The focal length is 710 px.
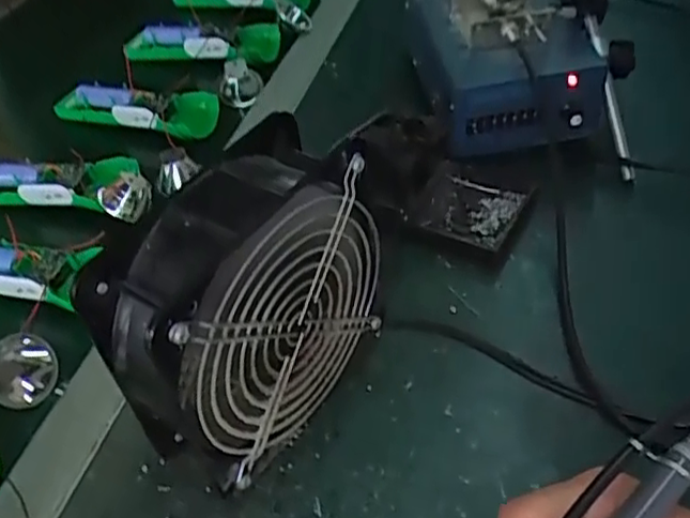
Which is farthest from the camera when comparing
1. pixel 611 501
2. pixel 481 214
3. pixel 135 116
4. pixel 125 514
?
pixel 135 116

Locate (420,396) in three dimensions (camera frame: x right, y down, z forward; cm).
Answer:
(4.3, 7.7, 39.7)

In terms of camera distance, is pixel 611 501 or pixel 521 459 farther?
pixel 521 459

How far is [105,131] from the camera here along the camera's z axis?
559 mm

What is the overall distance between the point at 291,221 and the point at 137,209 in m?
0.204

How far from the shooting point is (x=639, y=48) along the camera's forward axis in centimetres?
45.4

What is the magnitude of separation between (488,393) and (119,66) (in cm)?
36.2

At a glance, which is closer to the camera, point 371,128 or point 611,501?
point 611,501

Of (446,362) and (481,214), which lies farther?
(481,214)

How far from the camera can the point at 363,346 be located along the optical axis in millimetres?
416

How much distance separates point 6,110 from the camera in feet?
2.314

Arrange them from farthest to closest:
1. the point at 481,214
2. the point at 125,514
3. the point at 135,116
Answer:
the point at 135,116 > the point at 481,214 > the point at 125,514

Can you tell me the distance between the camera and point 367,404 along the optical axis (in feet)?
1.300

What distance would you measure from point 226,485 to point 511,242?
0.229 m

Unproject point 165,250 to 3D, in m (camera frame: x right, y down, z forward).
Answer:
(-0.075, -0.003, 0.294)

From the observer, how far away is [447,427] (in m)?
0.386

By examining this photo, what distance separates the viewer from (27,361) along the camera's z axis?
418mm

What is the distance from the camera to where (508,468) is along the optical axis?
0.368 m

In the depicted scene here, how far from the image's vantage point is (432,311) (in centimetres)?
43.3

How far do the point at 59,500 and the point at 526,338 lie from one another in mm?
270

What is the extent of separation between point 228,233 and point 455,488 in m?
0.181

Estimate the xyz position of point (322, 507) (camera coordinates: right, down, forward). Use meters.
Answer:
(-0.011, 0.126, 0.359)

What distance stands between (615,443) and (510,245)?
13.9cm
